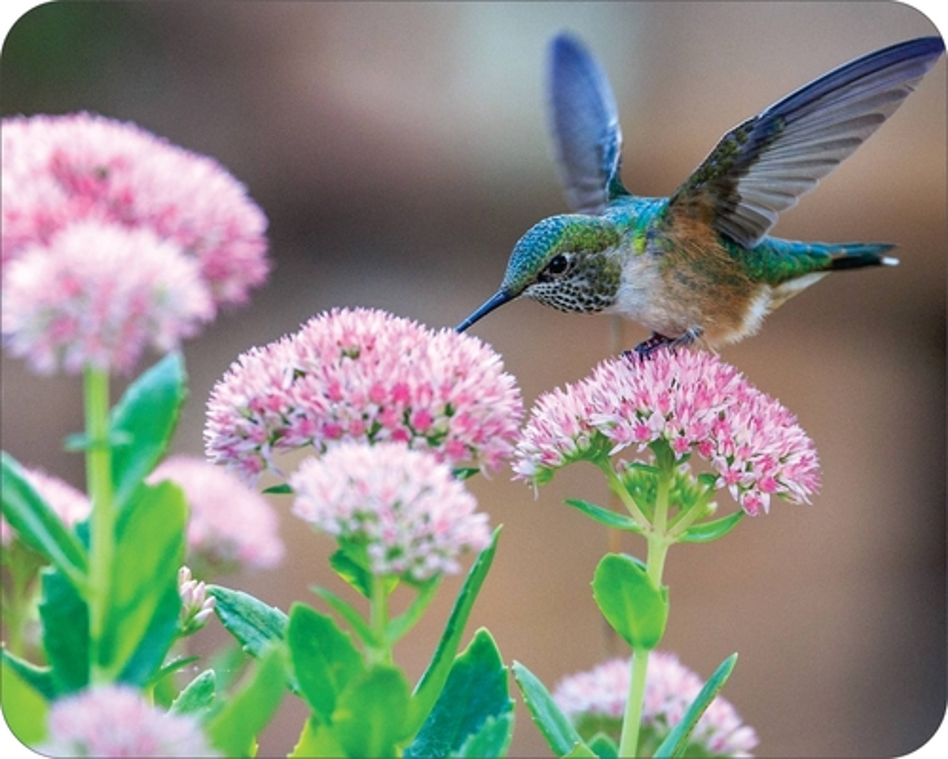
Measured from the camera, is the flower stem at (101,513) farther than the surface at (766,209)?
No.
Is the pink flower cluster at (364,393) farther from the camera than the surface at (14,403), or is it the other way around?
surface at (14,403)
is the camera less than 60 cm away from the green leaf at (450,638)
Yes.
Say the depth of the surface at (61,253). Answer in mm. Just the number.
321
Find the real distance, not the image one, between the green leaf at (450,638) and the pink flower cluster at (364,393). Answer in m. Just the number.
0.052
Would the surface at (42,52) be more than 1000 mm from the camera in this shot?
No.
